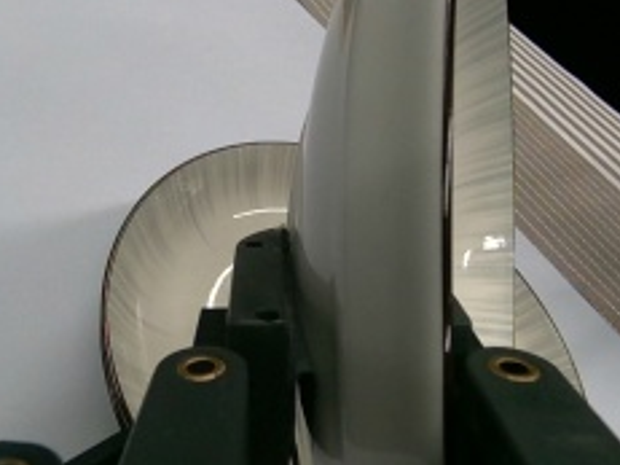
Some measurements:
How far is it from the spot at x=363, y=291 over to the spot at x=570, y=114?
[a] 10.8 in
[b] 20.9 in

[b] 20.9 in

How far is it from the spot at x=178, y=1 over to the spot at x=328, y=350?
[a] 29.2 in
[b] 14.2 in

[b] 14.2 in

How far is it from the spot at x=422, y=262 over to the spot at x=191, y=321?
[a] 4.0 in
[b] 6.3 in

[b] 6.3 in

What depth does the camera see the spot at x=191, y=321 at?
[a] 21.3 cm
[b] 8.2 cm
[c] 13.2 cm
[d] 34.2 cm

[a] 21.3 cm

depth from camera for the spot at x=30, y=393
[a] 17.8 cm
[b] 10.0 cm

[a] 17.8 cm

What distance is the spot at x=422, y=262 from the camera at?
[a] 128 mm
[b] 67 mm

[b] 67 mm

